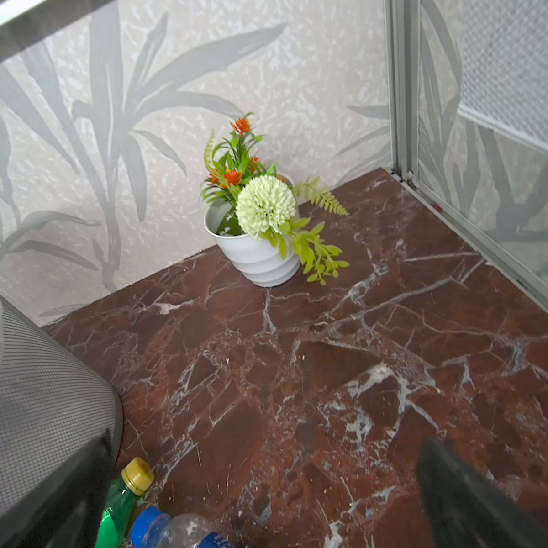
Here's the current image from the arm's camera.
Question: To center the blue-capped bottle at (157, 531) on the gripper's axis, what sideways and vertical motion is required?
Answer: It's 8.7 centimeters left and 21.6 centimeters down in the gripper's frame.

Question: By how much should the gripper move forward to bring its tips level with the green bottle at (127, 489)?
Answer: Estimated 12.4 centimeters.

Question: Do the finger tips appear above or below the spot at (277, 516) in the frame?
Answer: In the frame, the finger tips are above the spot at (277, 516).

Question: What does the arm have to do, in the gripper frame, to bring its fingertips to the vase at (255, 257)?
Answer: The TCP reaches the vase at (255, 257) after a tool-frame translation of 0.3 centimeters left, 7.1 centimeters down and 30.3 centimeters forward.

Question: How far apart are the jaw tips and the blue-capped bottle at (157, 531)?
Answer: Distance is 24.8 centimeters.

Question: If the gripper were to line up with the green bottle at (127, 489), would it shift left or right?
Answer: My answer: left.

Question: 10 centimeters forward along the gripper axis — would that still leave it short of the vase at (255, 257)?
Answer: Yes

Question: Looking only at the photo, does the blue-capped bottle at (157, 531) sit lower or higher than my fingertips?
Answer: The blue-capped bottle at (157, 531) is lower in the photo.

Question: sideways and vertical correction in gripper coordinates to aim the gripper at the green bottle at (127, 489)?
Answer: The sideways and vertical offset from the gripper's axis to the green bottle at (127, 489) is 13.0 centimeters left and 22.8 centimeters down.

